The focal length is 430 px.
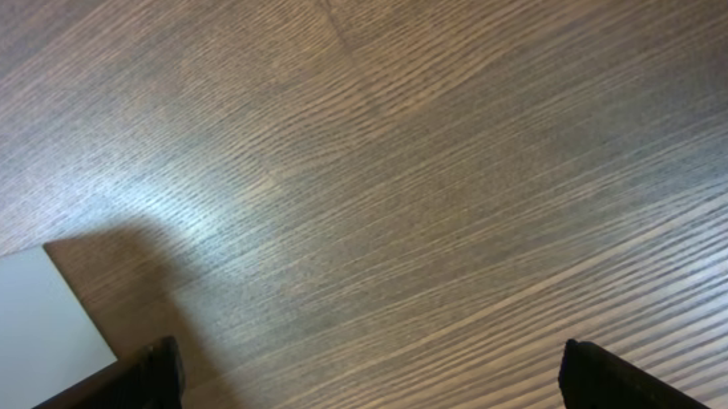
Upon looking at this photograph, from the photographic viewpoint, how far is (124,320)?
0.296m

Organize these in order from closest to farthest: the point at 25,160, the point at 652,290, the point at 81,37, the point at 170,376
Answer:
the point at 170,376 < the point at 652,290 < the point at 81,37 < the point at 25,160

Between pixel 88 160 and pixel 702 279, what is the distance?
1.221 feet

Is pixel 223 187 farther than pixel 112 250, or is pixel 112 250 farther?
pixel 112 250

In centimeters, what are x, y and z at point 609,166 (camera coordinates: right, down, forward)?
(13.3, -2.0, 22.6)

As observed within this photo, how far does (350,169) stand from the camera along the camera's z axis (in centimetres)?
25.1

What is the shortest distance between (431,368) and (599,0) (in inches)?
8.90

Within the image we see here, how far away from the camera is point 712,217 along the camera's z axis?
0.221m

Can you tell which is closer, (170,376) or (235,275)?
(170,376)

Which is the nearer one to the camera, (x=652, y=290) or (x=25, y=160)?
(x=652, y=290)

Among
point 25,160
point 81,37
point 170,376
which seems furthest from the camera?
point 25,160

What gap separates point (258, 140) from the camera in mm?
258

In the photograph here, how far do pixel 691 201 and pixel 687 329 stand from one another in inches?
2.90

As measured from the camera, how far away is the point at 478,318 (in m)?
0.253

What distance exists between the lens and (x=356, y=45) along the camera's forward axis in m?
0.239

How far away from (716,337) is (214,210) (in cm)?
30.1

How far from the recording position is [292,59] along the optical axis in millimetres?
247

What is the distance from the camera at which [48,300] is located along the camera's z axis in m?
0.279

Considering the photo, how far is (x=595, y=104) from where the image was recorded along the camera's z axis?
0.729 ft

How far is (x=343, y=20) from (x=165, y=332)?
22.9 centimetres

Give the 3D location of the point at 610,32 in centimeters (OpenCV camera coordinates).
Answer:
(12.8, -8.9, 21.5)

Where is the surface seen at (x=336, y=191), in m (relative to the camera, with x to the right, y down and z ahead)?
(-0.016, -0.007, 0.255)

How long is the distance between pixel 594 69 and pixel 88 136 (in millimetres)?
302
